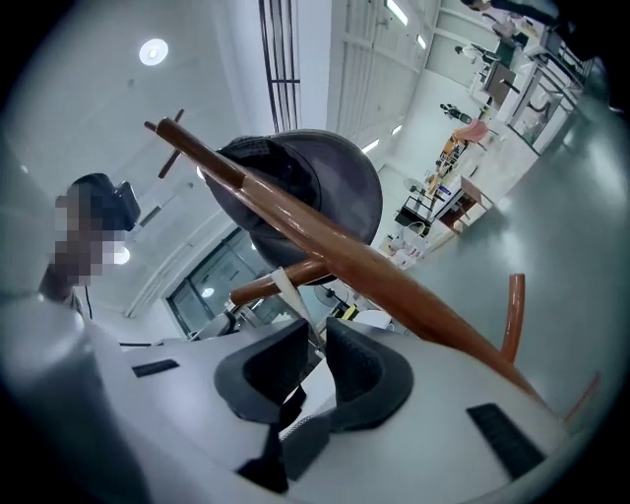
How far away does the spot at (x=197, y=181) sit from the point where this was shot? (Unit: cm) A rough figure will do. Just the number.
332
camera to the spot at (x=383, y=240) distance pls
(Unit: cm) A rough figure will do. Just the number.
391
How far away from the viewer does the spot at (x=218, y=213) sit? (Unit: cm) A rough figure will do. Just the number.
381
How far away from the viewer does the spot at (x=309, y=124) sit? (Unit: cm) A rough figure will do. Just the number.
187
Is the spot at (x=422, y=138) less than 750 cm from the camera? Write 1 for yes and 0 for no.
1
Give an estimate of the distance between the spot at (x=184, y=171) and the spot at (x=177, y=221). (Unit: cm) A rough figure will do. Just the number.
139
